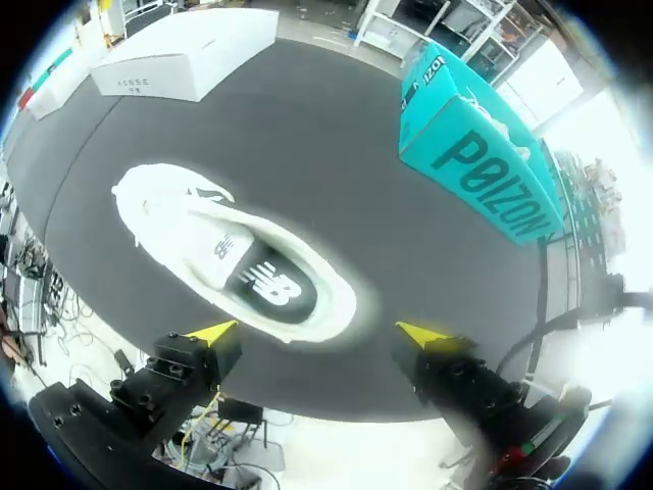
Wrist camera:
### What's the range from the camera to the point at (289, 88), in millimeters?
In this image, the depth of the point at (289, 88) is roughly 305 mm.

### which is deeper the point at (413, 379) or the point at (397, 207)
For the point at (413, 379) versus the point at (397, 207), the deeper object is the point at (397, 207).

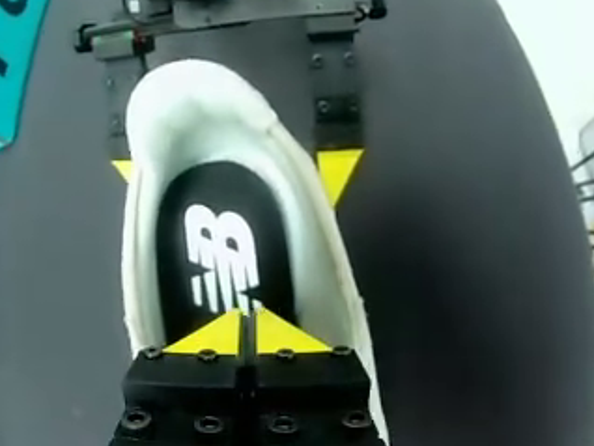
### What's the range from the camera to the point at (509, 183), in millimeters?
In this image, the depth of the point at (509, 183) is roughly 213 mm.

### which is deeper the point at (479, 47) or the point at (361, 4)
For the point at (479, 47) versus the point at (361, 4), the deeper object is the point at (479, 47).

